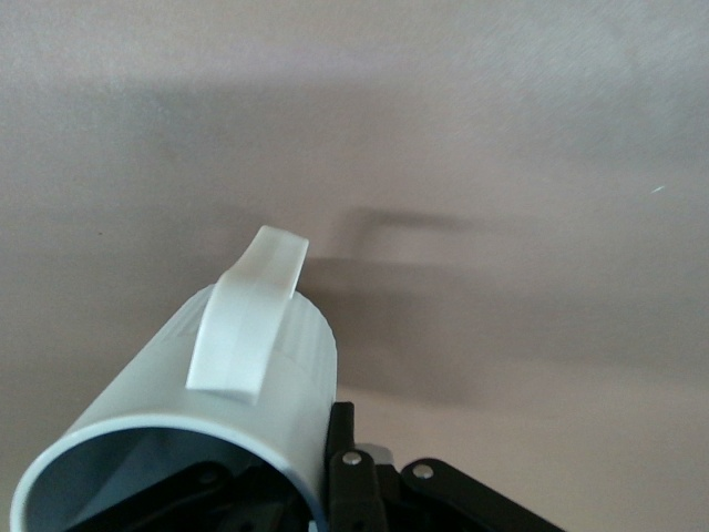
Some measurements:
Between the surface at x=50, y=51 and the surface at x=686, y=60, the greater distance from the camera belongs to the surface at x=50, y=51.
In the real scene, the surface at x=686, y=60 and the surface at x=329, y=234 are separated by 6.5 inches, point to point.
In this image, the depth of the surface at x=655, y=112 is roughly 7.0 inches.
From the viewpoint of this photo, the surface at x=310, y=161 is 8.0 inches away.
